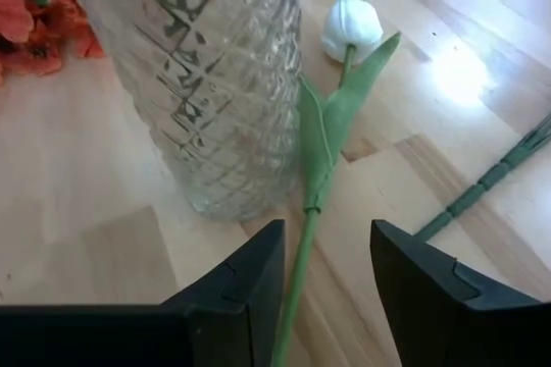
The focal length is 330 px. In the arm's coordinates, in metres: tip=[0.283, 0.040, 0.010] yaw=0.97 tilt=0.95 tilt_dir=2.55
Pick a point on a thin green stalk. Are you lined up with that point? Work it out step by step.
Thin green stalk: at (300, 269)
Where the gripper would land if lowered vertically: (333, 262)
Gap right in the image ≈ -0.012 m
Gap up in the image ≈ -0.003 m
Image right, in the arm's axes = (cos(yaw), sin(yaw)) = (cos(0.97), sin(0.97)) = (0.565, 0.825)
Image up, in the arm's axes = (-sin(yaw), cos(yaw)) = (-0.825, 0.565)
Move = gap right * image right + gap up * image up = -0.012 * (0.565, 0.825) + (-0.003) * (-0.825, 0.565) = (-0.004, -0.012) m
Target = tip + move = (0.283, 0.040) + (-0.004, -0.012) = (0.279, 0.028) m
Length of the move = sqrt((-0.004)^2 + (-0.012)^2) = 0.013 m
Lined up (within 0.02 m)? 0.013 < 0.02, so yes
